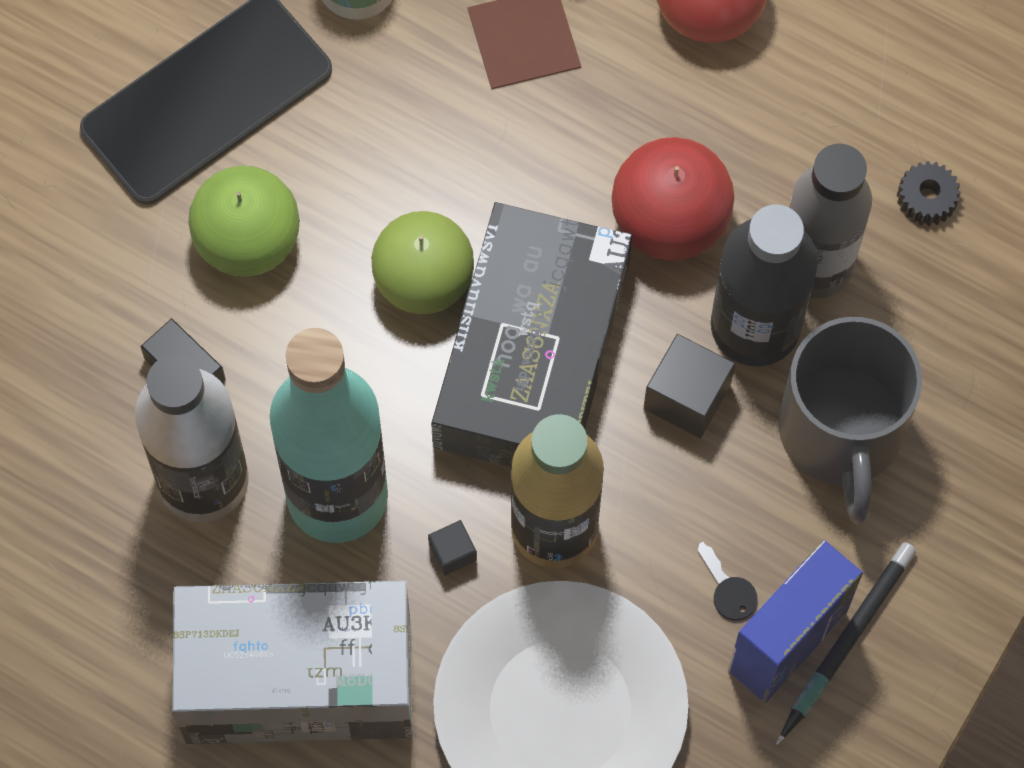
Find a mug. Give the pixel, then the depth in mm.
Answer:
(849, 405), 1778 mm

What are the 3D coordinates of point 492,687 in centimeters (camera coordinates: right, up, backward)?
(-1.1, -17.4, -171.7)

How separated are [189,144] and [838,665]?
19.94 inches

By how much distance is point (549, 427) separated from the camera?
1.614 meters

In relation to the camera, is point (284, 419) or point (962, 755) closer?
point (284, 419)

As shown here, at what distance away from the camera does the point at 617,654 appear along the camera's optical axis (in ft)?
5.648

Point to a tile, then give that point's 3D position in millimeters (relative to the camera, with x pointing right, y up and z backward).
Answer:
(523, 40), at (7, 214, -1863)

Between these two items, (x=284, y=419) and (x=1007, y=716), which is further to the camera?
(x=1007, y=716)

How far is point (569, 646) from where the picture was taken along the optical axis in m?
1.726

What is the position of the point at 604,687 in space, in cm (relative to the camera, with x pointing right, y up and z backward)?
(5.3, -17.5, -171.8)

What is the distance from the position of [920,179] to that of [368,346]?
351 millimetres

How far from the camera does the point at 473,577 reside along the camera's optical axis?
5.723 ft

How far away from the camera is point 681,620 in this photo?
5.695 feet

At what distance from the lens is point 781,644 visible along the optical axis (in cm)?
164.3

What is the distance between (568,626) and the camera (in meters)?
1.726

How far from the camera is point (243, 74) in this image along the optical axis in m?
1.848

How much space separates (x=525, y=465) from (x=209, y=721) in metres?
0.227

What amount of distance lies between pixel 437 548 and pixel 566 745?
13.6 cm

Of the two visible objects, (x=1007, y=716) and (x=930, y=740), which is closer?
(x=930, y=740)
